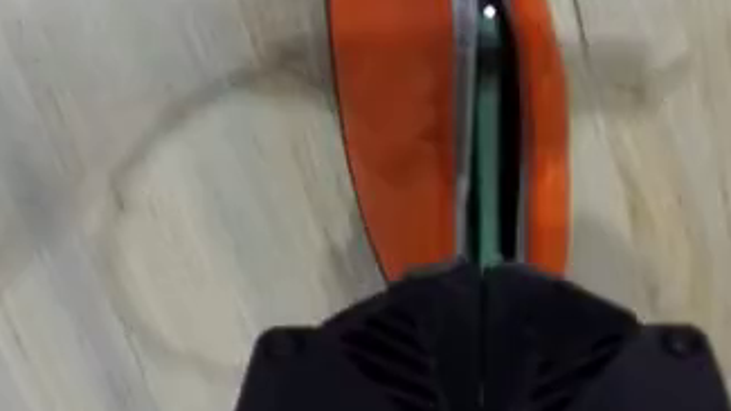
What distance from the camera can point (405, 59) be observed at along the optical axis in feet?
0.895

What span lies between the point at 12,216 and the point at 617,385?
29.8 centimetres

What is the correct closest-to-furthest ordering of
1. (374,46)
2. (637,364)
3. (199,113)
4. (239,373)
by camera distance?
1. (637,364)
2. (374,46)
3. (199,113)
4. (239,373)

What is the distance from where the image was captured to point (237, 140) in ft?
1.177

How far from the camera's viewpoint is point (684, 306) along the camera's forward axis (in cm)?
37.9

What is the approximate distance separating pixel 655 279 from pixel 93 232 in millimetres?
252

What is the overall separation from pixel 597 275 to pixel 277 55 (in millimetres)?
174

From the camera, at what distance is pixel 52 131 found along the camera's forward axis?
357mm

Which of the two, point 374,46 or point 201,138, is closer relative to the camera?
point 374,46

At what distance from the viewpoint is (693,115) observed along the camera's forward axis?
0.360 metres

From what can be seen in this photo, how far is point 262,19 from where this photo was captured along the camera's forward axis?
1.143 feet

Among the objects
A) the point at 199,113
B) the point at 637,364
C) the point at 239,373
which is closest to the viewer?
the point at 637,364

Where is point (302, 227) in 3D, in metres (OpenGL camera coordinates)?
(-0.027, -0.010, -0.368)

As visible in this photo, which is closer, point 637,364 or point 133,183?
point 637,364

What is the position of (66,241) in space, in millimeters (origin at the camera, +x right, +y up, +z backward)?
(-125, -16, -367)

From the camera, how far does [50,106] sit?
355 millimetres

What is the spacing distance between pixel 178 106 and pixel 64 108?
0.045 m

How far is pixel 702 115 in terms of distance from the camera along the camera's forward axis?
36.0 centimetres

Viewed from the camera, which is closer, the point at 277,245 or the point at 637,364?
the point at 637,364

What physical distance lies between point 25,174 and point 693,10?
0.292 metres

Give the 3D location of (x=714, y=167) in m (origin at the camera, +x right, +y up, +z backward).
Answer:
(0.161, 0.018, -0.365)

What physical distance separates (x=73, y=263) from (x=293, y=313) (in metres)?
0.095

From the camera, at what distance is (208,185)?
363 millimetres
